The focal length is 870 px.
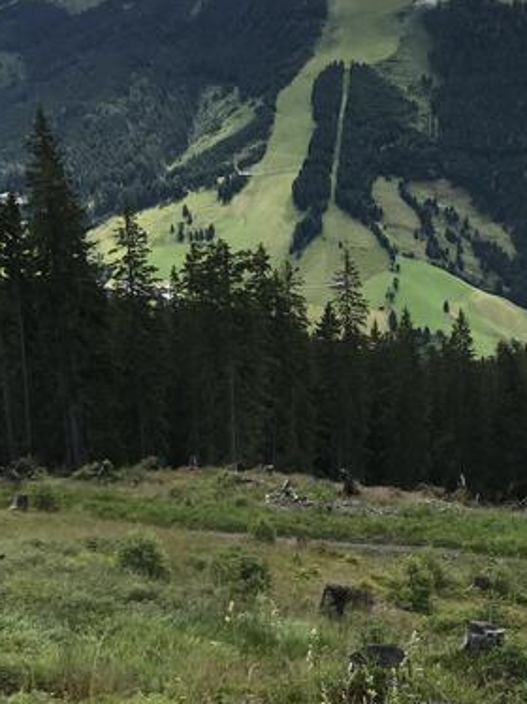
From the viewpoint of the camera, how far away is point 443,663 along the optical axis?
15170 mm

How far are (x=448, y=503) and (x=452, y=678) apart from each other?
1488 inches

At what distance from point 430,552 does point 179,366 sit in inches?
1555

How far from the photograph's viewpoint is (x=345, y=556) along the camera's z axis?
32.4 m

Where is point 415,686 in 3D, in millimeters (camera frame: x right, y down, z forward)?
(2152, 4696, 12422)

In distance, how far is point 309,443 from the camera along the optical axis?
77.7m

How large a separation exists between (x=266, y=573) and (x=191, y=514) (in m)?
13.2

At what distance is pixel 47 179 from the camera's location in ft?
167

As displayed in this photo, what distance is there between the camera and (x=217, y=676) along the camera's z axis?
39.6 ft

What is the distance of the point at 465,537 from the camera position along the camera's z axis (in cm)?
3922

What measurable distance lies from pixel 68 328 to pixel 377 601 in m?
33.4

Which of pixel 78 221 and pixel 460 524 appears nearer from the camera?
pixel 460 524

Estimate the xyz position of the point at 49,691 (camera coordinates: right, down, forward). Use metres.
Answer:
(-2.53, 4.08, 11.19)

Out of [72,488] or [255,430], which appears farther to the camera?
[255,430]

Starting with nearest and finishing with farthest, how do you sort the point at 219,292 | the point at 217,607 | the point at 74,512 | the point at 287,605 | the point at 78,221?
the point at 217,607 < the point at 287,605 < the point at 74,512 < the point at 78,221 < the point at 219,292

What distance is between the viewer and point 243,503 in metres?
41.4

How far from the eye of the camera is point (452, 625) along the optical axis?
2195 cm

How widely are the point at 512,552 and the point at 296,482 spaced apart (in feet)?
49.5

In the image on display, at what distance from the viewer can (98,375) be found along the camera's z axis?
196 feet

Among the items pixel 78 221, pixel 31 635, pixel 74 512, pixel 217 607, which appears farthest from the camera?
pixel 78 221

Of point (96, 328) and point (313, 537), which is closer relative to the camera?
point (313, 537)

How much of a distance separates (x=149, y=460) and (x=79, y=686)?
1634 inches

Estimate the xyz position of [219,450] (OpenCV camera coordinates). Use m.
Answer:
(-3.21, 7.46, 67.65)
